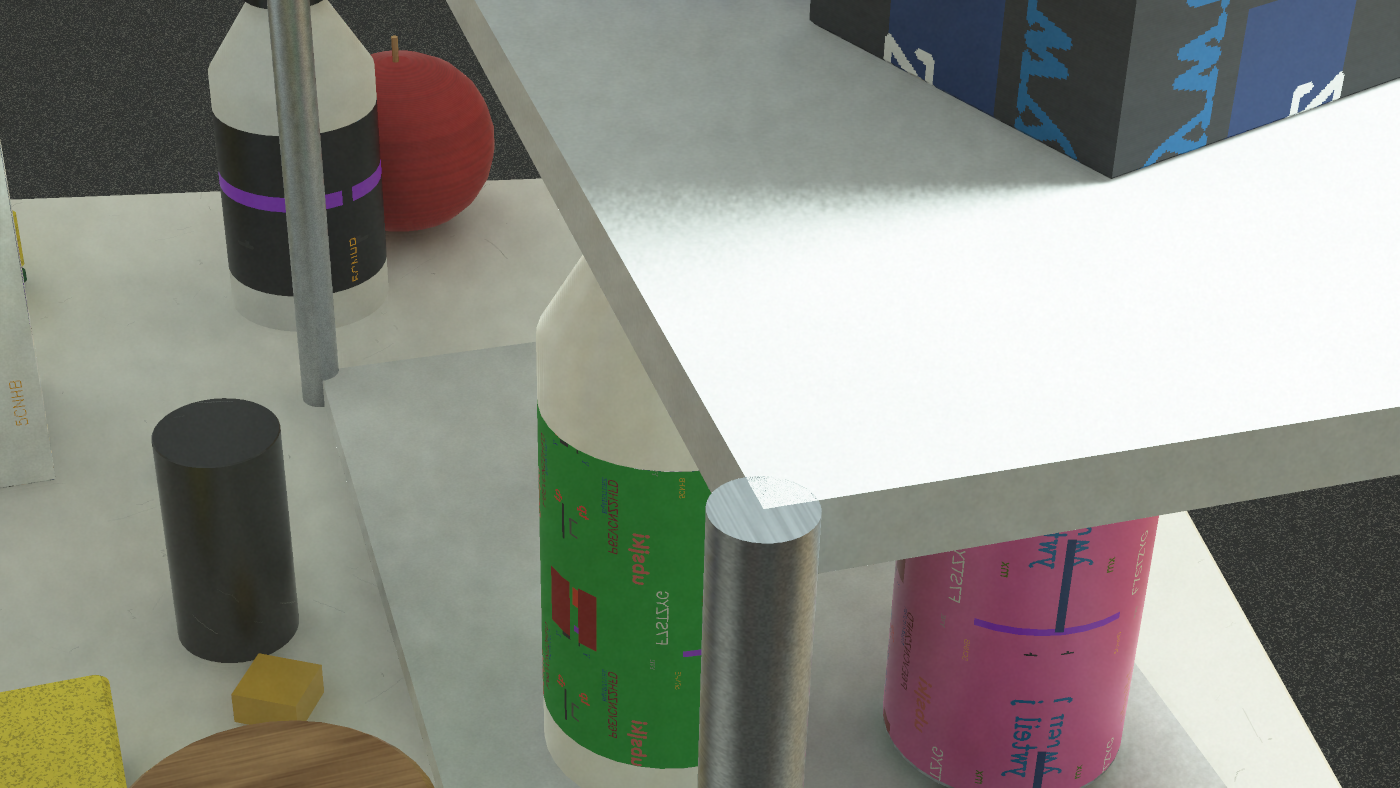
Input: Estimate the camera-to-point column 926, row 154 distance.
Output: 0.325 m
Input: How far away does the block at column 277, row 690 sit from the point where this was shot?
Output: 0.606 m
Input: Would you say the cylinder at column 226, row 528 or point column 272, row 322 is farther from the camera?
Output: point column 272, row 322
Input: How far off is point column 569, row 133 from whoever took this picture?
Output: 0.328 m
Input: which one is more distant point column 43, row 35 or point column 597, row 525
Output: point column 43, row 35
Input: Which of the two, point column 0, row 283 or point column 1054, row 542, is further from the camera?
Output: point column 0, row 283
